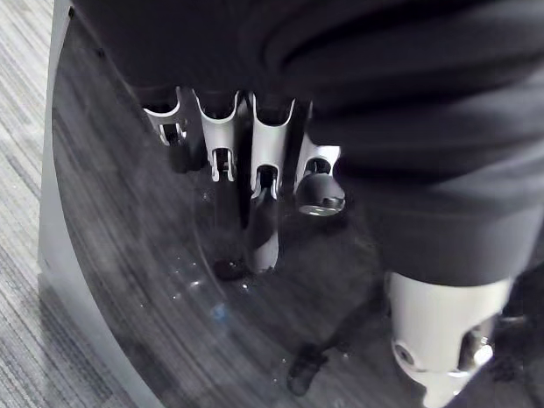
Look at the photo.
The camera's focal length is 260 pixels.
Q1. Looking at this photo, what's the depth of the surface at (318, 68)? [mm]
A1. 53mm

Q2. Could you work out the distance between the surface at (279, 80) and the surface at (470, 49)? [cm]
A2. 3.5cm

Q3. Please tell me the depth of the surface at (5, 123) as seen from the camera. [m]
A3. 0.631m

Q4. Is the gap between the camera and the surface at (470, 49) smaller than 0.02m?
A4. no

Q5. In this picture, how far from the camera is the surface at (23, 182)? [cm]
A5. 58.2cm

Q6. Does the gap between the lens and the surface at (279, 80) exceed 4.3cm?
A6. yes

